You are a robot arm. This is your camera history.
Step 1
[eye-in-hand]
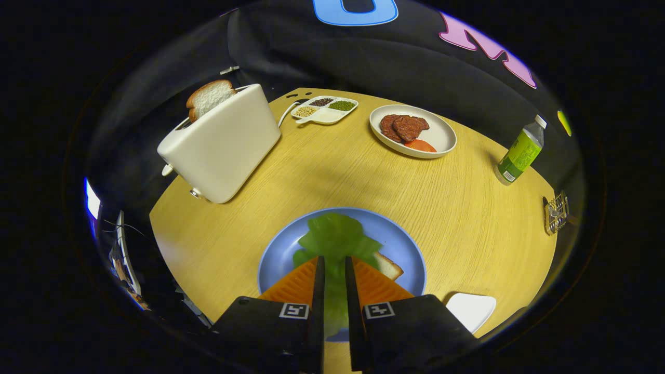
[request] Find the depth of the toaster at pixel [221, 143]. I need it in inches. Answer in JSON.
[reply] {"result_in": 7.9}
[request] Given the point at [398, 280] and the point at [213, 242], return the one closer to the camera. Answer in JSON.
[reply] {"result": "point at [398, 280]"}
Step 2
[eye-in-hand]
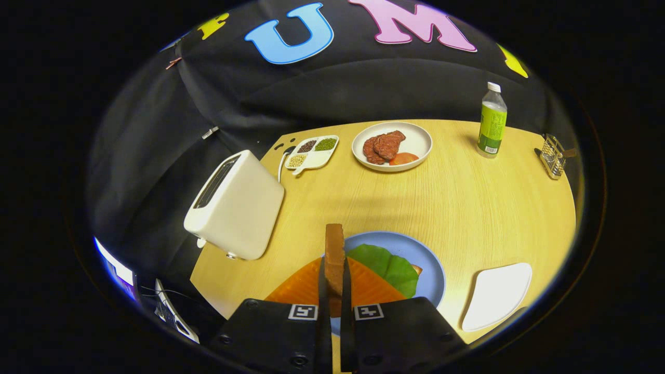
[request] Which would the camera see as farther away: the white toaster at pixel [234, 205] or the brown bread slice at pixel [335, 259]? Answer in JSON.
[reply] {"result": "white toaster"}
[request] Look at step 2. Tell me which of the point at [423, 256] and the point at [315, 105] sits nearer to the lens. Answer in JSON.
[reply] {"result": "point at [423, 256]"}
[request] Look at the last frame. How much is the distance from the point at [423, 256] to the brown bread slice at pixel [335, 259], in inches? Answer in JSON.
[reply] {"result_in": 6.2}
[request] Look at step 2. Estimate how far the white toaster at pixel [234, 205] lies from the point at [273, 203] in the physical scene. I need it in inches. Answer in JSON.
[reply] {"result_in": 4.2}
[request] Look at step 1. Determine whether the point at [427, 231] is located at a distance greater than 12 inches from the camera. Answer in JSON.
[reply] {"result": false}
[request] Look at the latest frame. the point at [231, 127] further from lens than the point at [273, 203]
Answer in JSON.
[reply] {"result": true}
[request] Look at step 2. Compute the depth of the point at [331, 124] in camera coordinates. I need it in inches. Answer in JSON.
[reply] {"result_in": 24.7}
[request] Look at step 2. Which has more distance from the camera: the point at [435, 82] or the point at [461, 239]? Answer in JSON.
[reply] {"result": "point at [435, 82]"}
